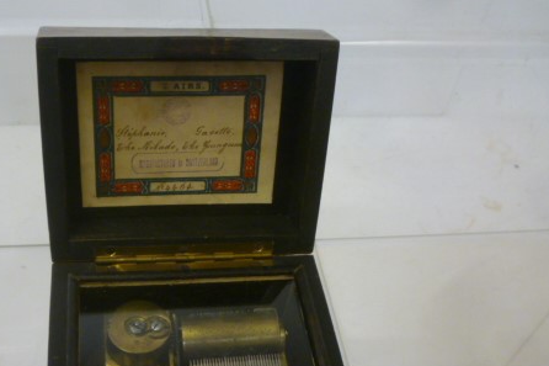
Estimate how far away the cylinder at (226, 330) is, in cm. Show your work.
Endpoints: (180, 337), (284, 330)
Physical size: about 4.6 cm
Size in pixels = sqrt((284 - 180)^2 + (337 - 330)^2) = 104 px
Focal length: about 660 px
Distance from the camera = focal length * physical size / size in pixels = 660 * 4.6 / 104 = 29.2 cm
